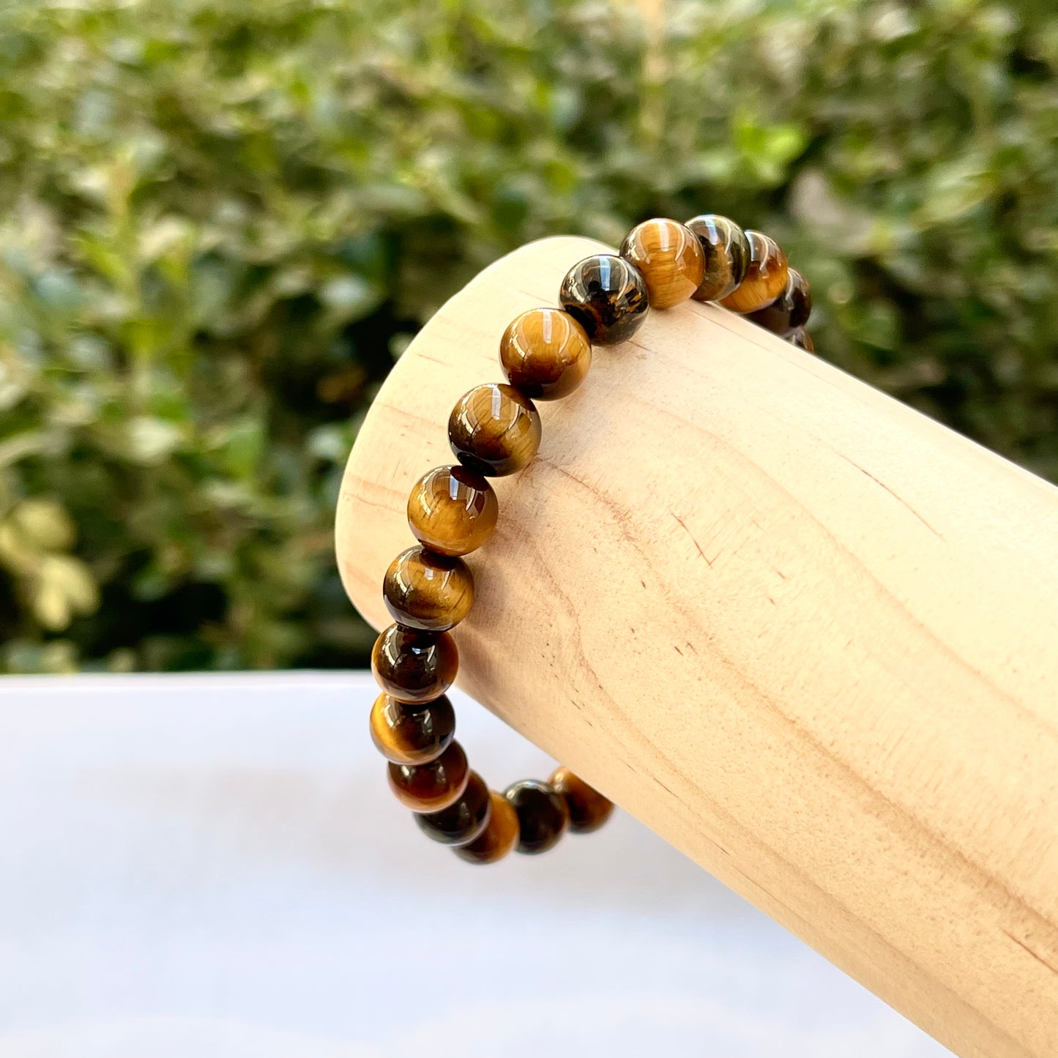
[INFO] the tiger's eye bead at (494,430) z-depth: 136 mm.
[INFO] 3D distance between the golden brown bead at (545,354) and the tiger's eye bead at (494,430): 8 mm.
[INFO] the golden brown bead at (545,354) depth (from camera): 139 mm.
